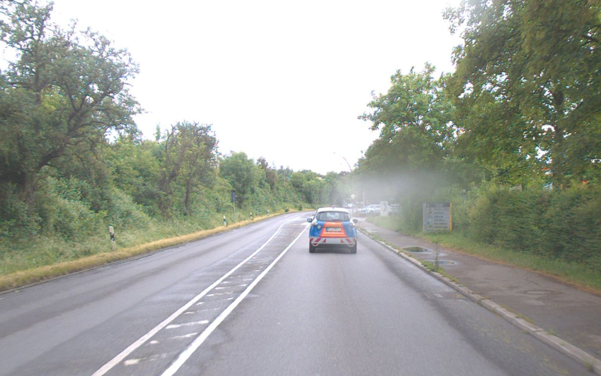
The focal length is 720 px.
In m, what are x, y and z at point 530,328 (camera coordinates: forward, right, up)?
(9.12, 3.00, -1.75)

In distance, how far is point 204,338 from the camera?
27.5ft

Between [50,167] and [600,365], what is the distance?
2725 centimetres

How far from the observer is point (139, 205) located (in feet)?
142

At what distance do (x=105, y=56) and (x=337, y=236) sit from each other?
35.1 ft

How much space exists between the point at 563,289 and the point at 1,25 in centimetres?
1306

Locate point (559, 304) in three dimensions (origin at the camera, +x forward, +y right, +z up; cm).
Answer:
(1070, 397, -170)

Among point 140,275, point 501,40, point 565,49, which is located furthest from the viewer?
point 140,275

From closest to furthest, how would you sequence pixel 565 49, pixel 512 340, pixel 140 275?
pixel 512 340 < pixel 565 49 < pixel 140 275

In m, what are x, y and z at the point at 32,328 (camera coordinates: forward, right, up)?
(9.72, -3.55, -1.78)

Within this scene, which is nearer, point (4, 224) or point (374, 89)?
point (4, 224)

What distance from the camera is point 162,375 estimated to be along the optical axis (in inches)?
256

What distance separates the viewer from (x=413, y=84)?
145 ft

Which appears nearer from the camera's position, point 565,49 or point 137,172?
point 565,49

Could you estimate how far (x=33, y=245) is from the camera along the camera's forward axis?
24.1 meters

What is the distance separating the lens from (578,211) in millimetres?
16899

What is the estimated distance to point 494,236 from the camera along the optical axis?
2696cm

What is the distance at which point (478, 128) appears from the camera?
24002 millimetres

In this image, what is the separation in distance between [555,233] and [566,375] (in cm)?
1370

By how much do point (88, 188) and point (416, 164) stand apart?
17563 mm

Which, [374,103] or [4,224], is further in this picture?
[374,103]

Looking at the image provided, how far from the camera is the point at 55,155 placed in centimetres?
2655

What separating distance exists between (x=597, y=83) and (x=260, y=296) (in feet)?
27.4
